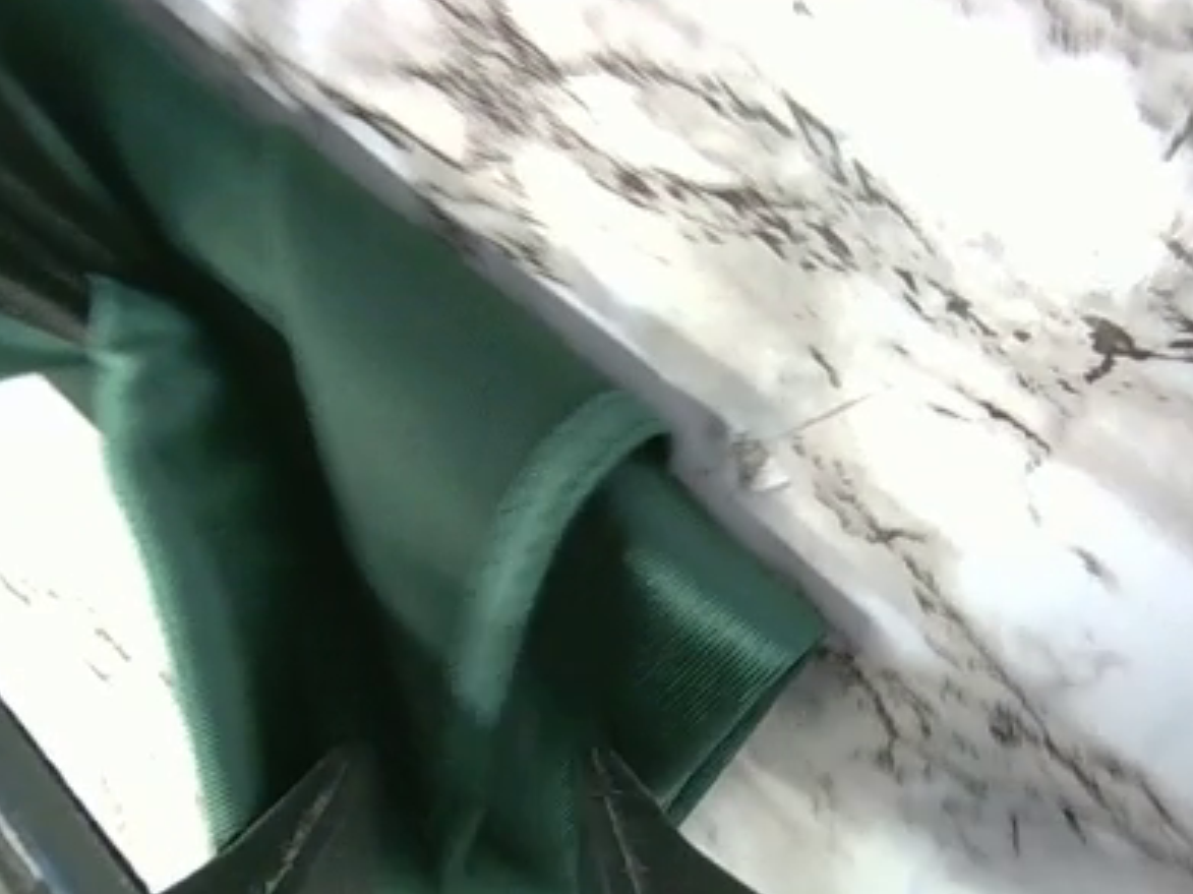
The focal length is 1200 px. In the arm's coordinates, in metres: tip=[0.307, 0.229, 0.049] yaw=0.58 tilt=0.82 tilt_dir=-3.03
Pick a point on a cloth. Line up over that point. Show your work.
Cloth: at (422, 538)
Where the gripper would land: (525, 743)
Offset right in the image ≈ -0.014 m
Offset up in the image ≈ 0.027 m
Image right, in the arm's axes = (cos(yaw), sin(yaw)) = (cos(0.58), sin(0.58)) = (0.836, 0.548)
Image up, in the arm's axes = (-sin(yaw), cos(yaw)) = (-0.548, 0.836)
Move = offset right × image right + offset up × image up = -0.014 × (0.836, 0.548) + 0.027 × (-0.548, 0.836) = (-0.026, 0.015) m
New position = tip + move = (0.307, 0.229) + (-0.026, 0.015) = (0.281, 0.244) m
Length of the move = √((-0.026)² + 0.015²) = 0.030 m
Lined up before moving (within 0.02 m)? 0.030 ≥ 0.02, so no
